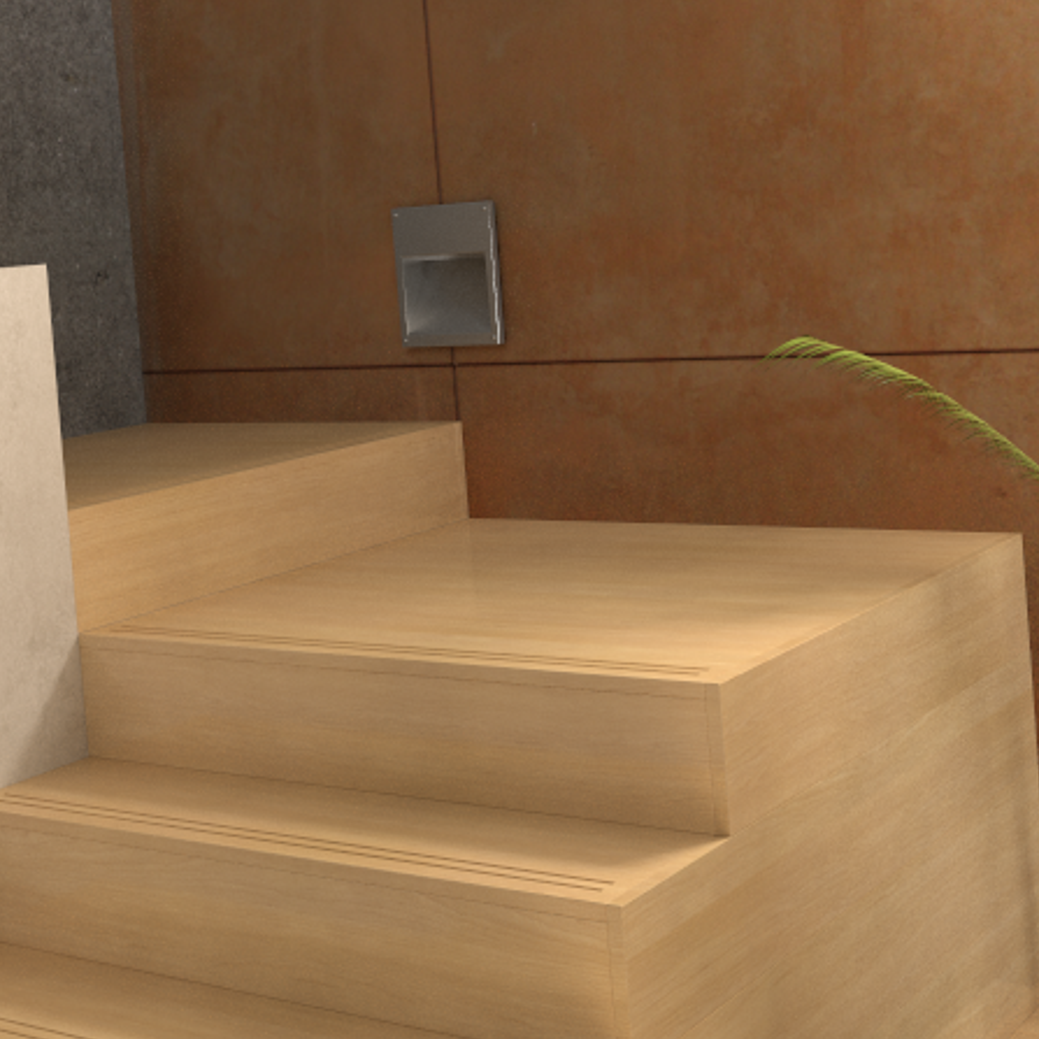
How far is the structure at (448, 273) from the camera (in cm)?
382.3
